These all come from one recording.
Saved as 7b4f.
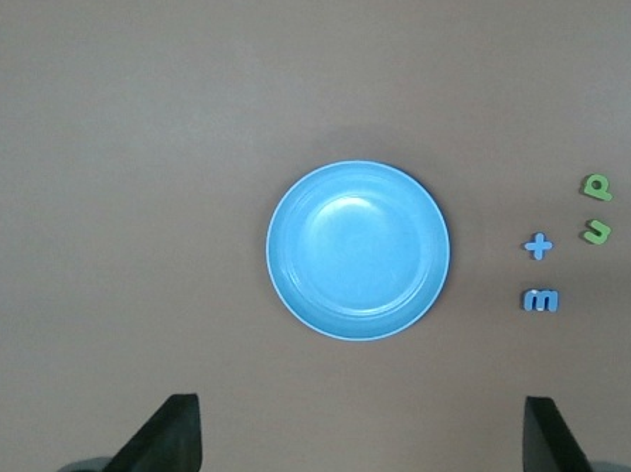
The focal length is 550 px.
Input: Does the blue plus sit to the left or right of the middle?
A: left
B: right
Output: B
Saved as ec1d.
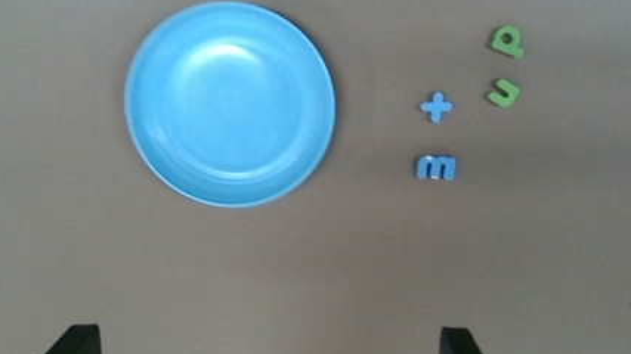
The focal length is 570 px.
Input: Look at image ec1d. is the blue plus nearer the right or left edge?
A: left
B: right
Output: B
